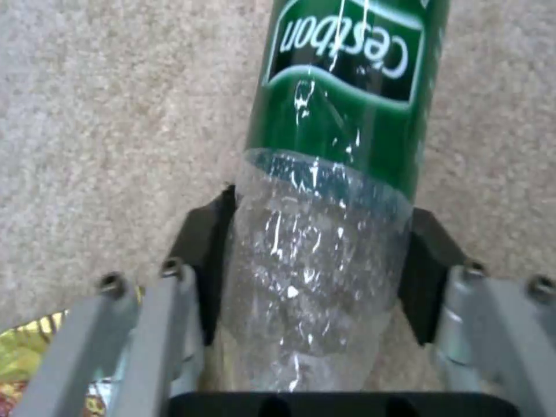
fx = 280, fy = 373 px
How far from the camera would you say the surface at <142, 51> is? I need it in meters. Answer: Roughly 0.159 m.
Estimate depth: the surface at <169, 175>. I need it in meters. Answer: Roughly 0.148 m.
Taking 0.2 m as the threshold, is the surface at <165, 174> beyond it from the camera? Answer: No.
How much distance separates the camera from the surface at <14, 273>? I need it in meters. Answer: Roughly 0.152 m.
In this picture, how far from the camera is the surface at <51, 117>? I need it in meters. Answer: Roughly 0.161 m.
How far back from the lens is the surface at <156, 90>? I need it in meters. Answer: Roughly 0.155 m.
